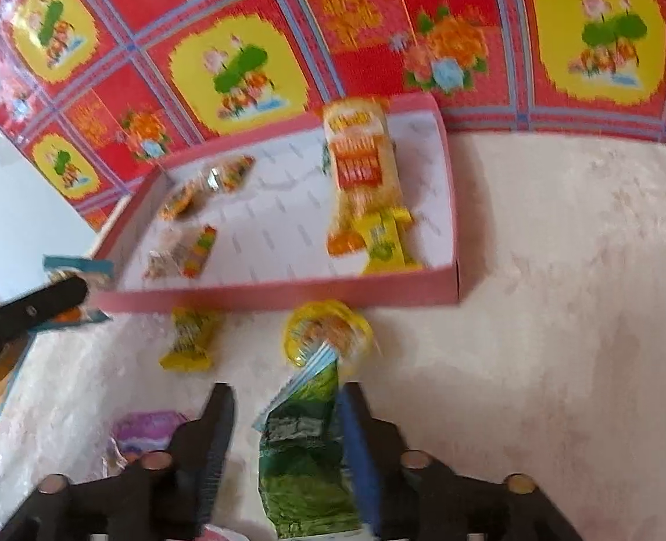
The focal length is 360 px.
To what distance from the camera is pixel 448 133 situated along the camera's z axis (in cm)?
26.1

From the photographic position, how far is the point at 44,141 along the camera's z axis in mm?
324

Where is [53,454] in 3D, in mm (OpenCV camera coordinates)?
(-203, 134, 176)

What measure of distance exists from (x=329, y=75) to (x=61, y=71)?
27.5cm

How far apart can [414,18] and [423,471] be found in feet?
0.84

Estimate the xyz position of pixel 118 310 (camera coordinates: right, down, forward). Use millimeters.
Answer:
(-164, 28, 238)

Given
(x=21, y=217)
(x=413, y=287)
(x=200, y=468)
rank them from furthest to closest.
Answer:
(x=21, y=217) → (x=413, y=287) → (x=200, y=468)

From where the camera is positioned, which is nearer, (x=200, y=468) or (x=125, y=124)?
(x=200, y=468)

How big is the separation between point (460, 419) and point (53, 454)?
272 millimetres

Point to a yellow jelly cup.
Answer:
(327, 337)

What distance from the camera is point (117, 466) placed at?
14.4 cm

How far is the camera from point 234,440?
0.15m

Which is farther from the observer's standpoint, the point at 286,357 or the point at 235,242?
the point at 235,242

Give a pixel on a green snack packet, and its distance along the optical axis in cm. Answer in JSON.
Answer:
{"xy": [306, 469], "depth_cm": 9.4}

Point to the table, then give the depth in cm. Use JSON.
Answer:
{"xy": [579, 318], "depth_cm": 14.0}

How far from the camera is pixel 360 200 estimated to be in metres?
0.20

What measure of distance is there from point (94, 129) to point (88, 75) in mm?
73

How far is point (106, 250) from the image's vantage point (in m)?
0.27

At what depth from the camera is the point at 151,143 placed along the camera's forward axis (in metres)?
0.33

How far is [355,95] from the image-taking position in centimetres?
25.9
